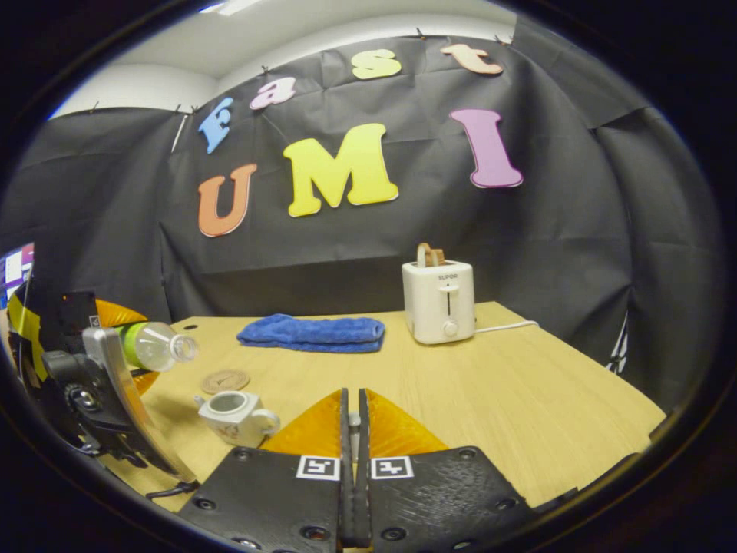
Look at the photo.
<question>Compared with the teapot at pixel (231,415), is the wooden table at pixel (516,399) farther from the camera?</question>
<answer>yes</answer>
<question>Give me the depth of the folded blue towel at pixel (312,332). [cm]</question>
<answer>approx. 50.1cm</answer>
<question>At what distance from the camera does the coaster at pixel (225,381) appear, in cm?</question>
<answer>approx. 33.7cm</answer>
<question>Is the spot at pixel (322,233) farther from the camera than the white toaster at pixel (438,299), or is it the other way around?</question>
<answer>the spot at pixel (322,233)</answer>
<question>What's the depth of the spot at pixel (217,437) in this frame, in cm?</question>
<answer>approx. 19.0cm</answer>
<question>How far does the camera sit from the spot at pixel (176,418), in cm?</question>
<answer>approx. 20.8cm</answer>
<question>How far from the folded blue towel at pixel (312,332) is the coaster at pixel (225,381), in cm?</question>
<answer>approx. 22.0cm</answer>
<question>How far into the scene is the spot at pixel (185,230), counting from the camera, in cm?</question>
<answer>approx. 87.4cm</answer>
